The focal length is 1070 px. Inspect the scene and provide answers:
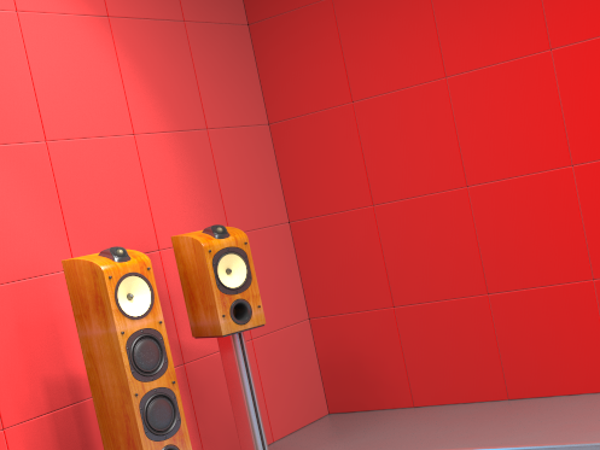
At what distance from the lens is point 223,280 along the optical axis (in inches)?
160

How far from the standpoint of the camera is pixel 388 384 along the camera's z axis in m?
5.21

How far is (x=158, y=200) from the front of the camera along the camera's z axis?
4.64 metres

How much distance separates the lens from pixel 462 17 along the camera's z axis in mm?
4774

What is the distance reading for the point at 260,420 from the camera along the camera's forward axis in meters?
4.13

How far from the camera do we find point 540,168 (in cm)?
465

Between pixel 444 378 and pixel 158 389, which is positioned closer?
pixel 158 389

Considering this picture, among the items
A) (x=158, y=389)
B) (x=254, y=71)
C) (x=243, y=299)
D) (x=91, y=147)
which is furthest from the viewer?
(x=254, y=71)

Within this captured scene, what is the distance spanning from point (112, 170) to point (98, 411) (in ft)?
3.70

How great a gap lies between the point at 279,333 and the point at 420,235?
2.75 ft

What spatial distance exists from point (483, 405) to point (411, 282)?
0.67 m

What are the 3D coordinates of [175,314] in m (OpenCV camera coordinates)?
(-0.53, 0.38, 4.60)

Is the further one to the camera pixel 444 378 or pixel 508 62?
pixel 444 378

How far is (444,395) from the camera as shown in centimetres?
504

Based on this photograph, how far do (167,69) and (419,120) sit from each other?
1163mm

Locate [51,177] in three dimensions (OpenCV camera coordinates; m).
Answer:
(-0.95, -0.18, 4.15)

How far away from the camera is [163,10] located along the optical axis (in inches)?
192

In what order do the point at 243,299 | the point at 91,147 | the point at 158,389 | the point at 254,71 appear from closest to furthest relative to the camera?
the point at 158,389 → the point at 243,299 → the point at 91,147 → the point at 254,71

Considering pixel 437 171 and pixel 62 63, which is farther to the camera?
pixel 437 171

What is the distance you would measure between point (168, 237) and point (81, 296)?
3.26ft

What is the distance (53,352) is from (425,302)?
6.02 feet

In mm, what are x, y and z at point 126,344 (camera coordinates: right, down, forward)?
(-585, 403, 3605)

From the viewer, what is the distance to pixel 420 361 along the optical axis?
16.7ft
